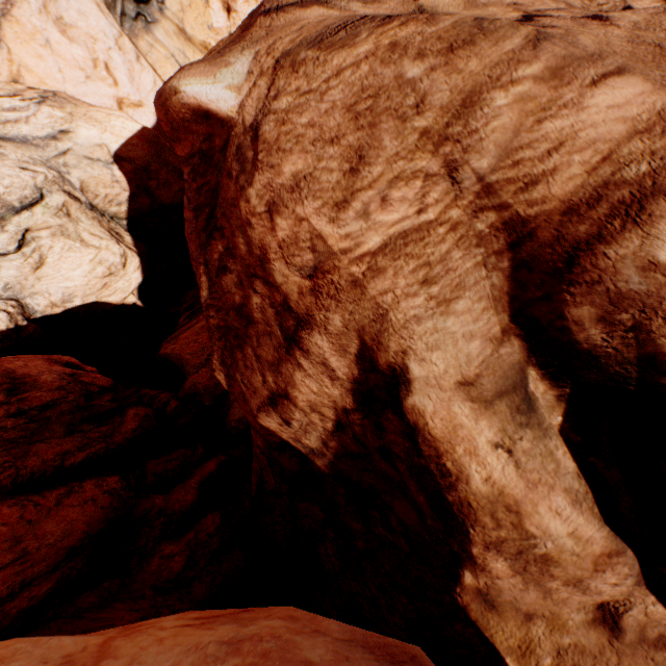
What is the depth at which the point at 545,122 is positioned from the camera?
151 inches

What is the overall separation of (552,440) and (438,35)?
207 inches

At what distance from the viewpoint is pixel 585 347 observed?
11.7 ft

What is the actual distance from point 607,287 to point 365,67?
12.9 ft

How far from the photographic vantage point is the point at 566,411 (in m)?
4.17

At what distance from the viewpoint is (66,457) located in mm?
7859

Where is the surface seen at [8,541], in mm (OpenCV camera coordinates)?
(-6362, 4095, 6535)

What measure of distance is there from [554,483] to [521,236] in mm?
2982

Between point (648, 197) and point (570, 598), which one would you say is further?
point (570, 598)

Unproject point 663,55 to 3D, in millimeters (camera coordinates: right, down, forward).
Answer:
(4511, -3787, 4547)

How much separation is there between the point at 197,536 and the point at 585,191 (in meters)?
10.4

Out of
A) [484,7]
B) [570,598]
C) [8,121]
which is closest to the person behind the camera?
[570,598]

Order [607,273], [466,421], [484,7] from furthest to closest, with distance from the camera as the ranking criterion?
[484,7]
[466,421]
[607,273]

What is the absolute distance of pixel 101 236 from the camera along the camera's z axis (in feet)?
39.2

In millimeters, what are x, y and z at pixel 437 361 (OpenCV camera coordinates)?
(1308, 358, 4164)

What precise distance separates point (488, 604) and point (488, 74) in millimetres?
6721

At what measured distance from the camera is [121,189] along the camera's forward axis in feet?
41.2

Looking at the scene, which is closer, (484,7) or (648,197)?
(648,197)

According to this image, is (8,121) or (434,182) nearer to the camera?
(434,182)

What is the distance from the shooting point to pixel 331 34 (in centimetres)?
476

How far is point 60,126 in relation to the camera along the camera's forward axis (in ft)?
35.3

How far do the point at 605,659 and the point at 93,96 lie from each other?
70.5ft

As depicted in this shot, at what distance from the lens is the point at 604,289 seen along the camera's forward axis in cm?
344
